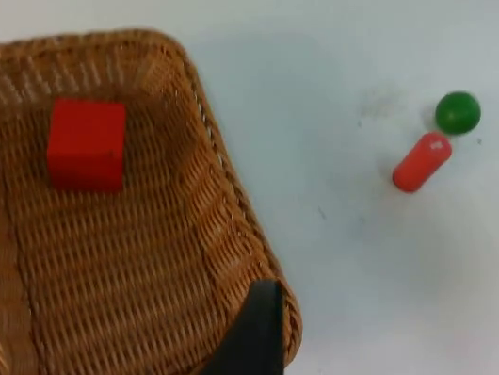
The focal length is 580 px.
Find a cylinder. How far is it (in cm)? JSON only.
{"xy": [430, 151], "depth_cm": 49.6}
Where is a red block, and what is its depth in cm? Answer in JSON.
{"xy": [86, 148], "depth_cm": 40.4}
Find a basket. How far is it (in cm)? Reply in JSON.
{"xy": [129, 281], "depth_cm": 41.6}
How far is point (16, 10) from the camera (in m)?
0.546
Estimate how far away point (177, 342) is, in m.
0.402
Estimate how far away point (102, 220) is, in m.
0.436
